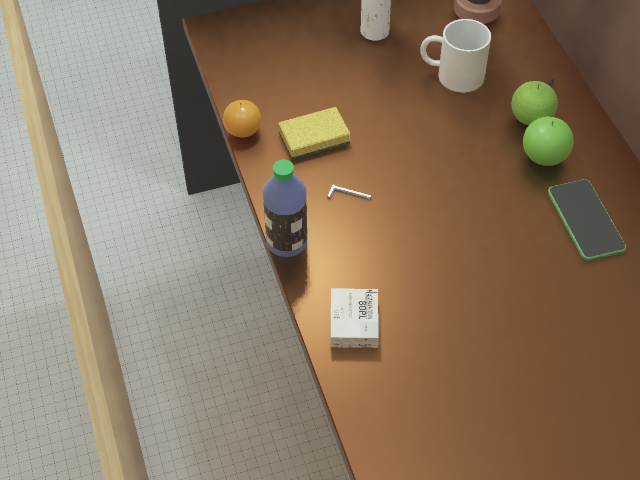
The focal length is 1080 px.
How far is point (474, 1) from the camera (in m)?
1.998
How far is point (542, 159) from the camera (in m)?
1.766
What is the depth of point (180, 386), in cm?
246.3
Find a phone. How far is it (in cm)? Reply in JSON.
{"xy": [586, 220], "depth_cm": 172.3}
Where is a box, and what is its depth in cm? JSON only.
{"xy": [354, 318], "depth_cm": 158.7}
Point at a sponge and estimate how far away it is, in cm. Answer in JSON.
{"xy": [314, 133], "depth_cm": 181.5}
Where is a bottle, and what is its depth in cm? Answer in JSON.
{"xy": [285, 211], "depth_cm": 160.1}
